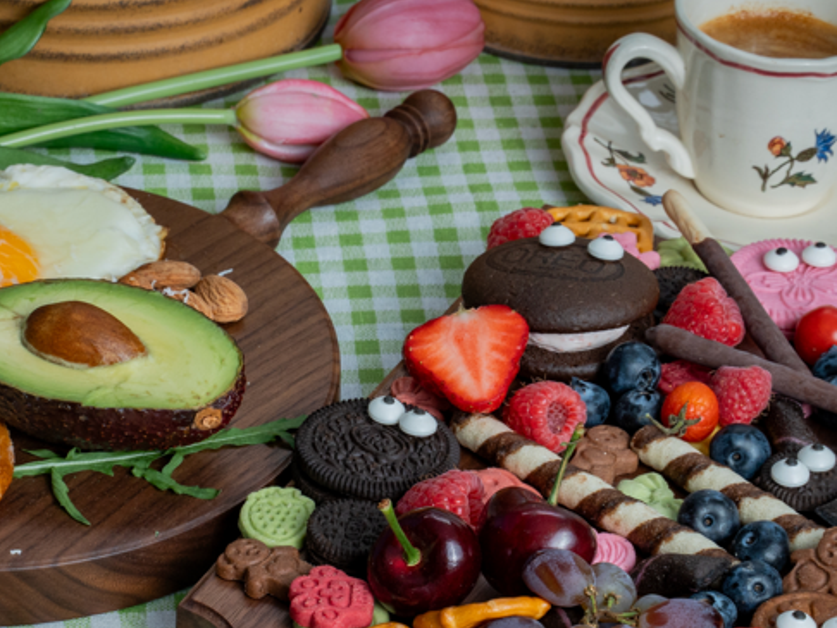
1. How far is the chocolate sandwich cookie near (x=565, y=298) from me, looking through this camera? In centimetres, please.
approx. 59.1 cm
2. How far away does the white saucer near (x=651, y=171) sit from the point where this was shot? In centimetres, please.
approx. 68.9 cm
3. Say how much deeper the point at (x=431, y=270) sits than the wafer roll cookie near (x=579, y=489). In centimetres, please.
approx. 11.8 cm
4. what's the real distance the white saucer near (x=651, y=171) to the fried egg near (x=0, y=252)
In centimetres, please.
approx. 22.3 cm
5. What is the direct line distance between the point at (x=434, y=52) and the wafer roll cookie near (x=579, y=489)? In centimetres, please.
approx. 23.6 cm
